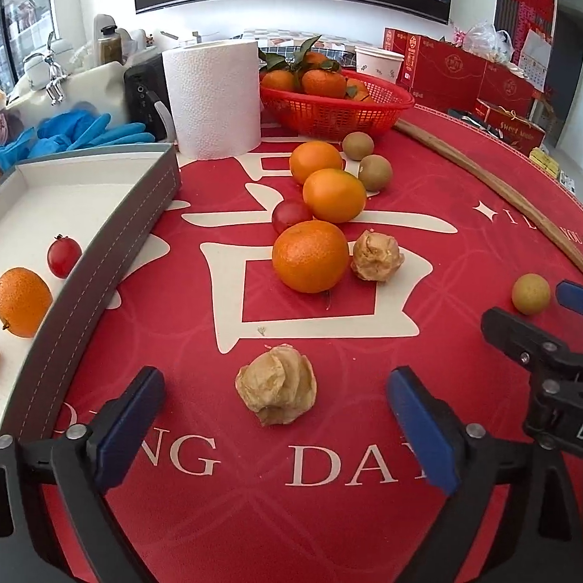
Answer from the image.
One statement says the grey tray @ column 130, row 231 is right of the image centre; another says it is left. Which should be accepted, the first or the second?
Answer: the second
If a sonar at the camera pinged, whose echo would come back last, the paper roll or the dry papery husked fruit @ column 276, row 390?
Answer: the paper roll
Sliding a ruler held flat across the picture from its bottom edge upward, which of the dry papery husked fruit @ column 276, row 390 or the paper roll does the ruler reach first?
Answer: the dry papery husked fruit
